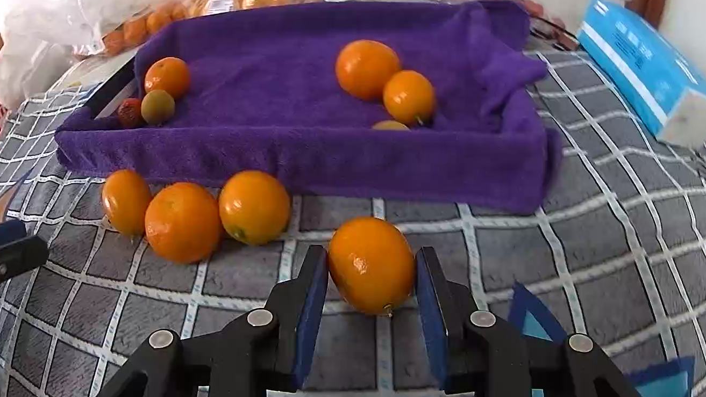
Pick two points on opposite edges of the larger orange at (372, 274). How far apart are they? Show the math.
True span ≈ 3.5 cm
Edge pixels: (365, 217), (377, 314)
Apparent span = √((377 − 365)² + (314 − 217)²) = 98 px
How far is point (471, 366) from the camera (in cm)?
6.4
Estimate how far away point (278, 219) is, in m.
0.143
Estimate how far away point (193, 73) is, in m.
0.269
